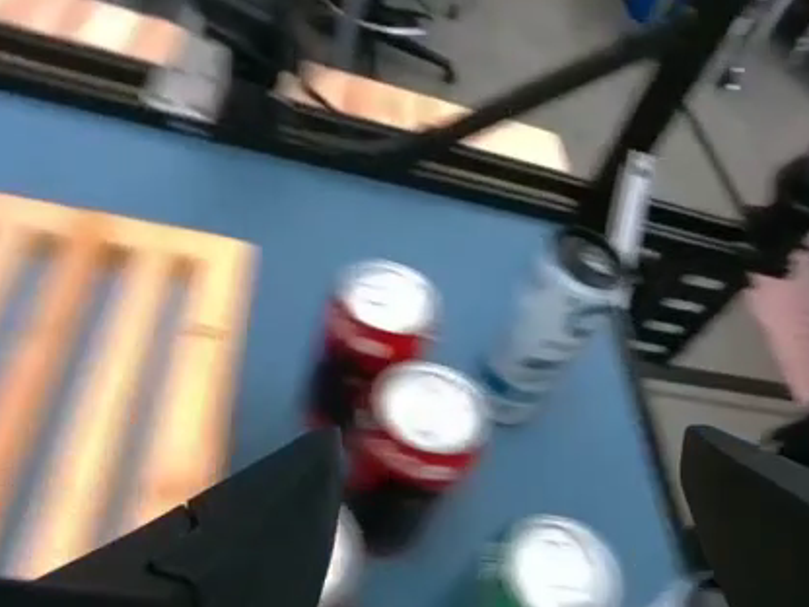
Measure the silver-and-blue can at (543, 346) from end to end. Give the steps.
True size ≈ 15.5 cm
Edges: (503, 422), (601, 238)
Size in pixels = √((601 − 503)² + (422 − 238)²) = 208 px
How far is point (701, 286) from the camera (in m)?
0.799
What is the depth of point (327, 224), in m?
0.570
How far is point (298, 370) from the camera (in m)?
0.464
